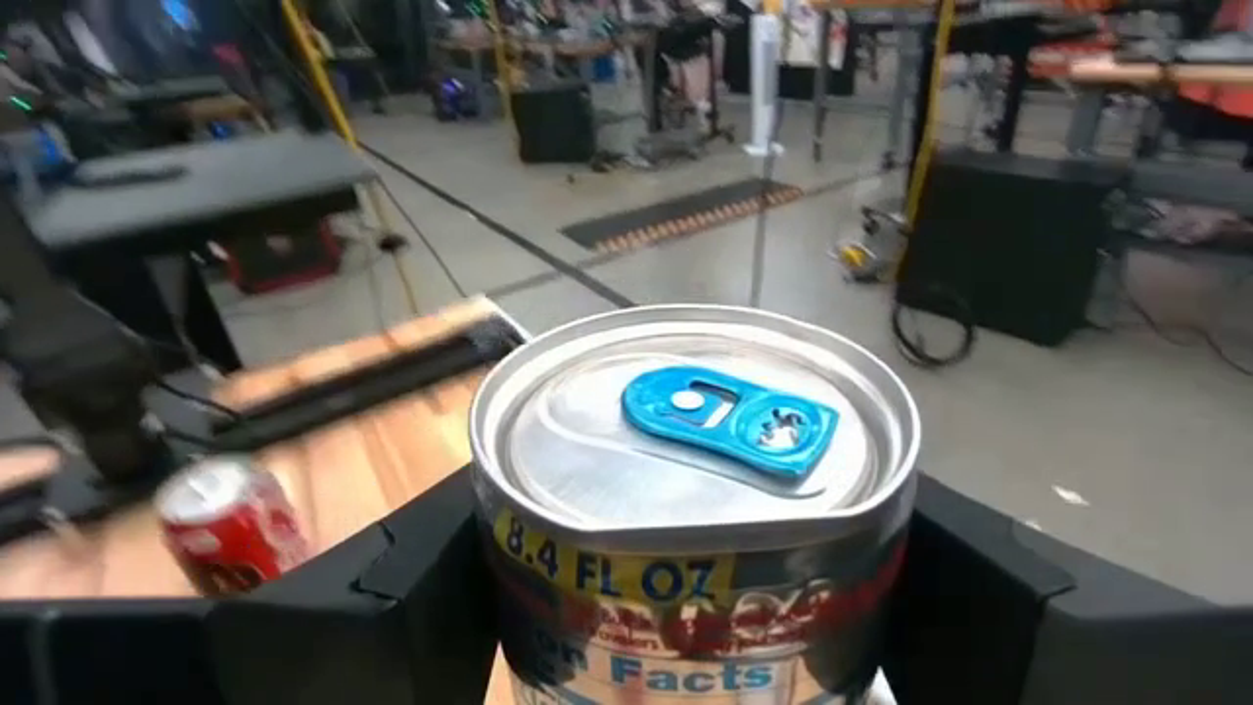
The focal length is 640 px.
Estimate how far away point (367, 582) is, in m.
0.06
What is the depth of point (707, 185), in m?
4.19
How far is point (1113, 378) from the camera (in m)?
2.00
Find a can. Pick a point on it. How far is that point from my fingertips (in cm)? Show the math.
Where the fingertips would meet: pixel (682, 464), depth ~ 10.9 cm
Can: pixel (694, 431), depth ~ 7.5 cm
Forward = object depth - fingertip depth = 7.5 - 10.9 = -3.4 cm
Right of the fingertips ~ -0.2 cm
Down from the fingertips ~ -1.0 cm
Distance = sqrt(forward**2 + right**2 + down**2) = sqrt((-3.4)**2 + (-0.2)**2 + (-1.0)**2) = 3.5 cm
